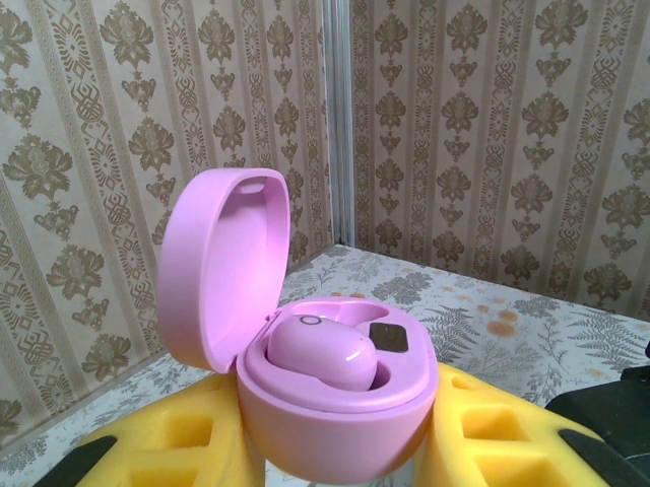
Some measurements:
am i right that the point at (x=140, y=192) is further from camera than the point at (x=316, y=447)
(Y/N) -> Y
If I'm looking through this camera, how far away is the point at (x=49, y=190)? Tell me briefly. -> I'd say 45.9 cm.
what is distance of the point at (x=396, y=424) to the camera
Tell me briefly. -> Around 6.5 cm.
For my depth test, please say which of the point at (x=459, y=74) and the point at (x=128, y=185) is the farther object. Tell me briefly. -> Probably the point at (x=459, y=74).
